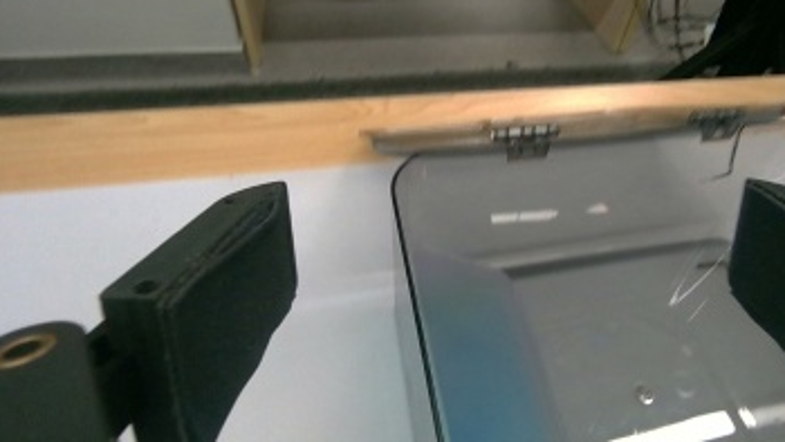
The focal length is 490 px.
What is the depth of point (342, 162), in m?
0.338
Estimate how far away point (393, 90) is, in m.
1.403
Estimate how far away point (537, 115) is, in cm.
41.1
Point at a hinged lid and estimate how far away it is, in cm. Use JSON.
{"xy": [568, 129], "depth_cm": 22.2}
